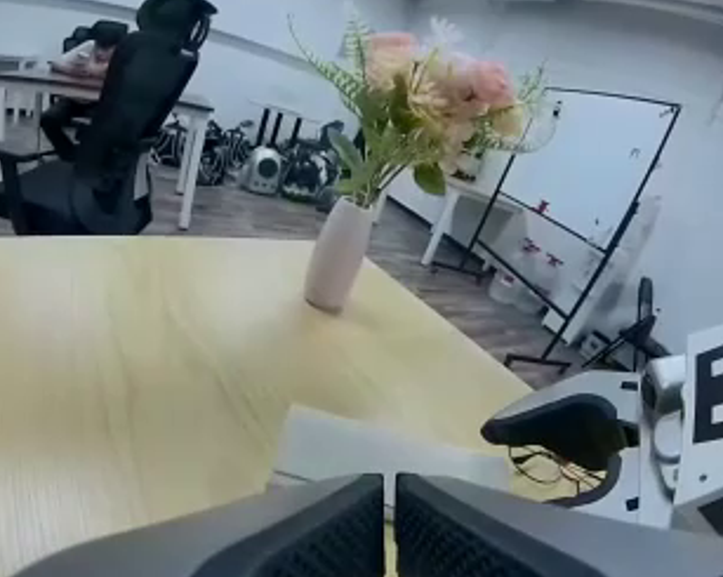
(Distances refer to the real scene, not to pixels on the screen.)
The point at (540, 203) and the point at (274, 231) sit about 1975mm from each other.
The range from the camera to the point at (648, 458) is 140mm.
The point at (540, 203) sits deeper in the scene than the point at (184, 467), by 2167mm.
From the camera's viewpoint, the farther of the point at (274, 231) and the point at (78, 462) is the point at (274, 231).
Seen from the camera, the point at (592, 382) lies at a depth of 205mm.
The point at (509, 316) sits 2859mm from the camera.
